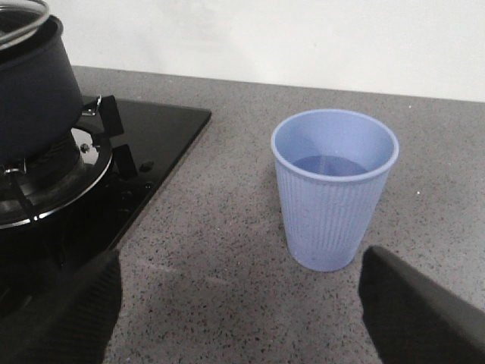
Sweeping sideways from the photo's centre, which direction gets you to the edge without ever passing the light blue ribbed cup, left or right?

left

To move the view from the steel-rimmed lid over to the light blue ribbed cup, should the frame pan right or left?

right

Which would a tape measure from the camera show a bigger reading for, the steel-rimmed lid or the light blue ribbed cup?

the steel-rimmed lid

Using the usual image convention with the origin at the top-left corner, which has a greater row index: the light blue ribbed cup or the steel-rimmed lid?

the light blue ribbed cup

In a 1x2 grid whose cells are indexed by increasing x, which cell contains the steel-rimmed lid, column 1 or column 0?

column 0

